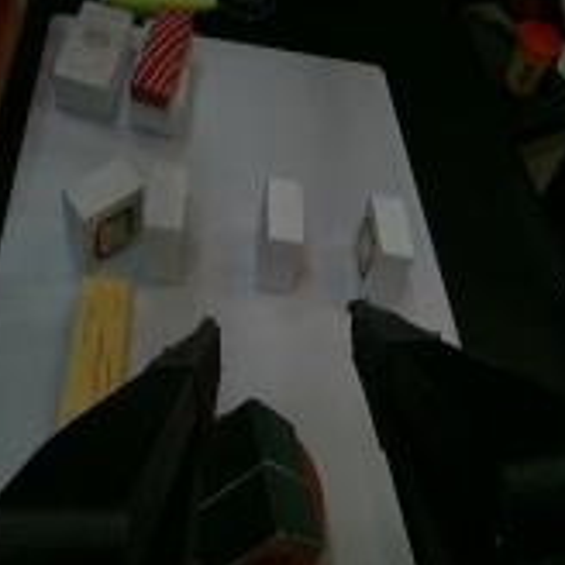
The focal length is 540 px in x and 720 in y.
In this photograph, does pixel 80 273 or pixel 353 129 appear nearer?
pixel 80 273

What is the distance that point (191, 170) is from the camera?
360mm

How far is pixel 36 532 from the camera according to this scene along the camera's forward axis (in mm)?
71

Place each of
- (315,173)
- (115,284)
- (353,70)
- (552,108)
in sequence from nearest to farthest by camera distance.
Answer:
1. (115,284)
2. (315,173)
3. (353,70)
4. (552,108)

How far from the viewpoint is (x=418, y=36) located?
0.510m

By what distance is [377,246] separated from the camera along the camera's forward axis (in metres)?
0.314

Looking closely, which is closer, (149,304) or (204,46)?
(149,304)

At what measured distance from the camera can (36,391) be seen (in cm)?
26.7

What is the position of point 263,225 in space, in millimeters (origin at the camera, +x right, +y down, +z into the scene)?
(-11, -25, 312)

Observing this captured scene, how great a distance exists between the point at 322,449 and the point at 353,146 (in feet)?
0.629

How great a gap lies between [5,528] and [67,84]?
1.051 ft

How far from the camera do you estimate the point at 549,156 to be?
0.913 m

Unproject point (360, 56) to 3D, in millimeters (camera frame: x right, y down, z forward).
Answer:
(68, -150, 471)

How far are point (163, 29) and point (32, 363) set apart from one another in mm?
195

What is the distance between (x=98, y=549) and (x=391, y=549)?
0.227 m

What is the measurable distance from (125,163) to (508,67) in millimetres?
743

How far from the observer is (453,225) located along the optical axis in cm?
39.5

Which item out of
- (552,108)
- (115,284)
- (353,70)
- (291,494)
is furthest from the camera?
(552,108)

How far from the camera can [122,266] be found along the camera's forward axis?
12.17 inches

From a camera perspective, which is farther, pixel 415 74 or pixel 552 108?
pixel 552 108

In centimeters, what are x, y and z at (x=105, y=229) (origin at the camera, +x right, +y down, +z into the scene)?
(-9.5, -2.2, 28.7)

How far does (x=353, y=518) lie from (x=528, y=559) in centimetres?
21.0

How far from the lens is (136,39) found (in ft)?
1.342
